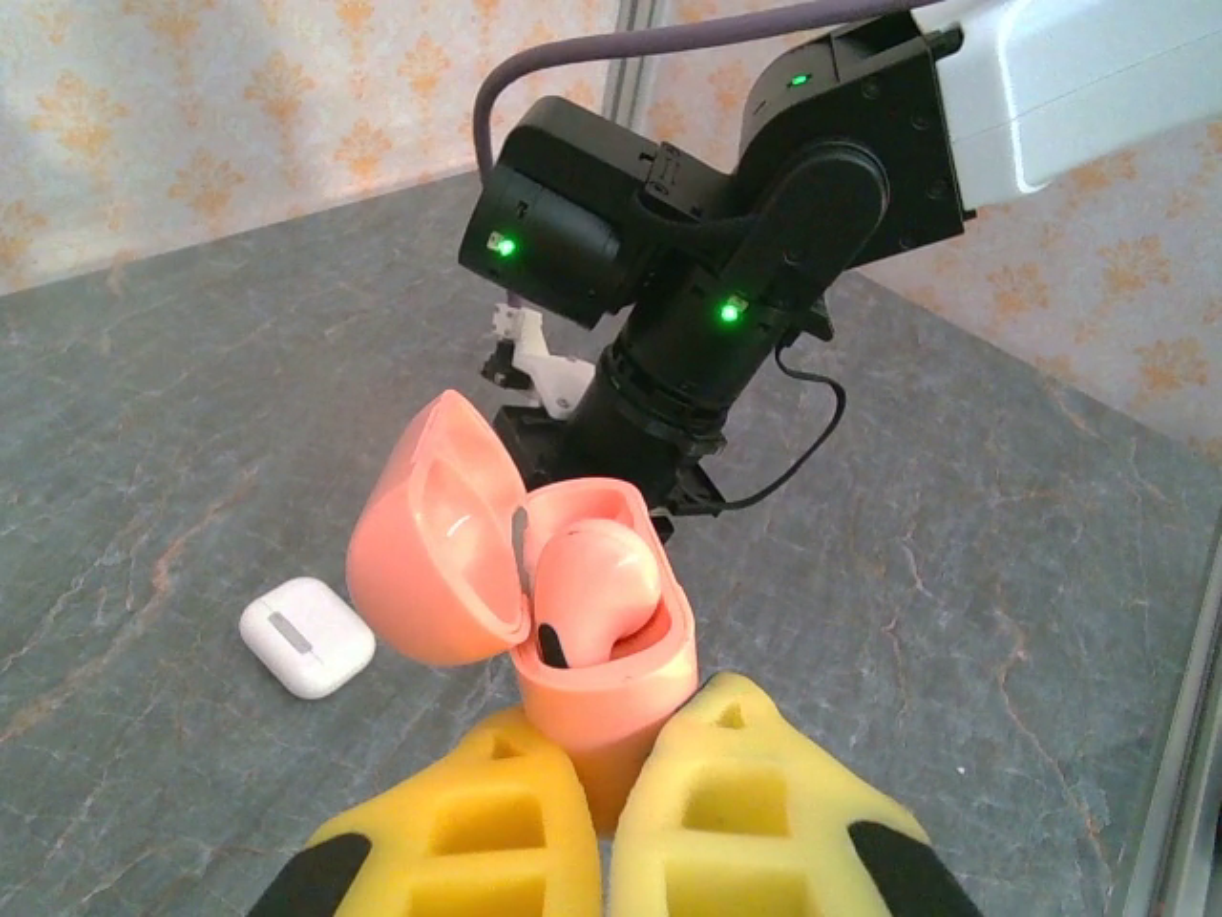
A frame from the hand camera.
Camera-relative depth: does the pink earbud move closer or farther to get to the small white case near (302, 631)?

farther

To reach the pink earbud, which way would the small white case near (302, 631) need to slide across the image, right or left?

right

Considering only width, is the pink earbud narrow enough to pass between fingers opened to 2.5cm?

yes

When the small white case near (302, 631) is the comparison point, does the coral-pink charging case near (434, 581) sit farther from the camera or closer to it?

closer

